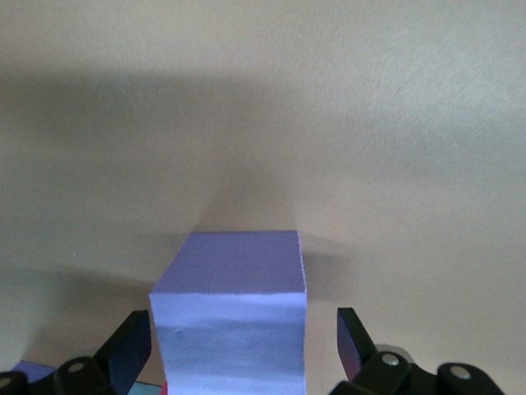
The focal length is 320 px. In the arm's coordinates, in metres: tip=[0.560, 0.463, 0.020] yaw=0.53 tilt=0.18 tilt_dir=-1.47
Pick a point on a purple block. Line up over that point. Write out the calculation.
Purple block: pixel (234, 318)
Going straight down, the gripper lands at: (244, 314)
Error right in the picture ≈ 0.003 m
Error up in the picture ≈ 0.028 m
Picture right, in the arm's axes = (cos(yaw), sin(yaw)) = (cos(0.53), sin(0.53)) = (0.863, 0.506)
Picture up, in the arm's axes = (-sin(yaw), cos(yaw)) = (-0.506, 0.863)
Move = error right * picture right + error up * picture up = 0.003 * (0.863, 0.506) + 0.028 * (-0.506, 0.863) = (-0.012, 0.026) m
Target = tip + move = (0.560, 0.463) + (-0.012, 0.026) = (0.548, 0.489) m
Distance to move = sqrt((-0.012)^2 + 0.026^2) = 0.029 m
Already lined up (within 0.02 m)? 0.029 >= 0.02, so no
